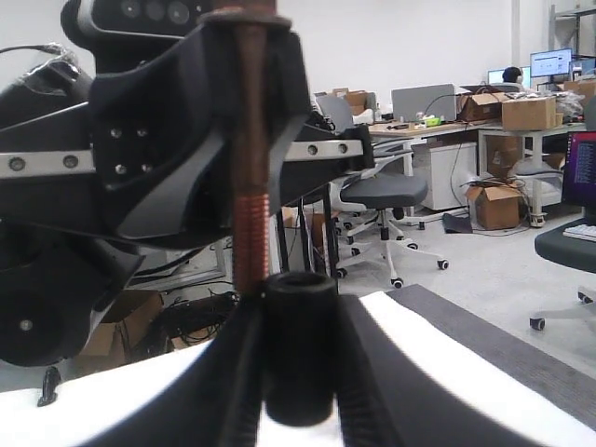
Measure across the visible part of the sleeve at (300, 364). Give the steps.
Physical span ≈ 3.5 cm
Opposite edges: (299, 272), (302, 425)
Span in the image = √((302 − 299)² + (425 − 272)²) = 153 px
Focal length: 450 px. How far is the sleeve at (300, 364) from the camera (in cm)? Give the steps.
Distance from the camera = focal length × physical span ÷ span in the image = 450 × 3.5 ÷ 153 = 10.3 cm
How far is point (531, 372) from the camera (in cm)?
54.0
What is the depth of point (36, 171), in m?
0.15
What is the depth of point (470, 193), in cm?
344.2
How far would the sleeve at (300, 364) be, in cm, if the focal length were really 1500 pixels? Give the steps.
Distance from the camera = focal length × physical span ÷ span in the image = 1500 × 3.5 ÷ 153 = 34.3 cm
